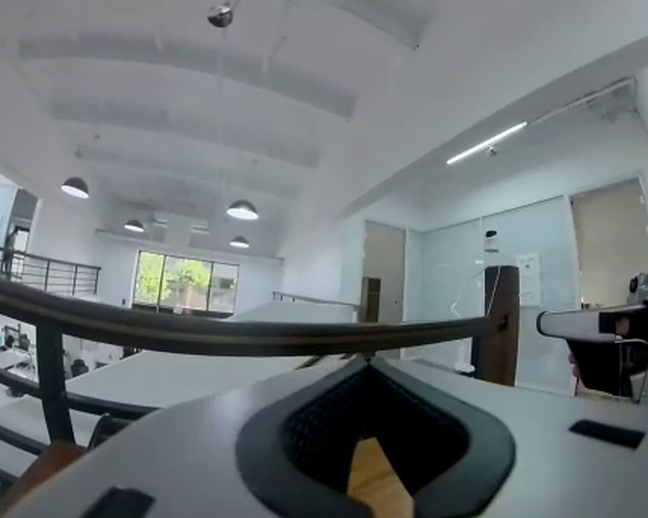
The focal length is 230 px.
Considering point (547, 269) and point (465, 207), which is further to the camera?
point (465, 207)

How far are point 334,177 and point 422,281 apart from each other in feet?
7.958

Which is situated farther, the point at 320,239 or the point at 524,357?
the point at 320,239

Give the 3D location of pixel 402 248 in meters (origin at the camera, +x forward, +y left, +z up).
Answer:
(3.871, -1.384, 0.182)

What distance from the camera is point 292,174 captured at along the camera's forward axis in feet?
15.848

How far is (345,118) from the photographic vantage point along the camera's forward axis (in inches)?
121.62

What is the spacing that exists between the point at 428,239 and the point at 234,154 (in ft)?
13.375

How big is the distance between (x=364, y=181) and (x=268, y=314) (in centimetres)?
170.9

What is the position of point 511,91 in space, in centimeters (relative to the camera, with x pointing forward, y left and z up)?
(85.5, -105.4, 98.6)

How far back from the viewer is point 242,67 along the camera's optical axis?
2.444 metres

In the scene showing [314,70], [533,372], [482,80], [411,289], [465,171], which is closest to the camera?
[482,80]

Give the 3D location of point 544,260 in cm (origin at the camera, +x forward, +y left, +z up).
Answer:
(197.9, -261.0, -5.4)

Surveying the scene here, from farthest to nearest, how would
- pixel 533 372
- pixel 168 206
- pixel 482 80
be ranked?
1. pixel 168 206
2. pixel 533 372
3. pixel 482 80

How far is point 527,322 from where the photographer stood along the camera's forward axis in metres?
2.099

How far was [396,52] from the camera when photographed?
186.5 centimetres

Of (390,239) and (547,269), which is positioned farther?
(390,239)

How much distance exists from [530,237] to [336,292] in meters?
2.867

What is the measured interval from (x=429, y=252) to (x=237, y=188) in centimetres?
447.5

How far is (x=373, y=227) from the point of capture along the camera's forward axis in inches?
146.35

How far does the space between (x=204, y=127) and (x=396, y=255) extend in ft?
13.563

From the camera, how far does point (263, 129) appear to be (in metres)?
3.614

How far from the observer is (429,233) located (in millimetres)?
3878

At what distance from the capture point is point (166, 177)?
4742 millimetres
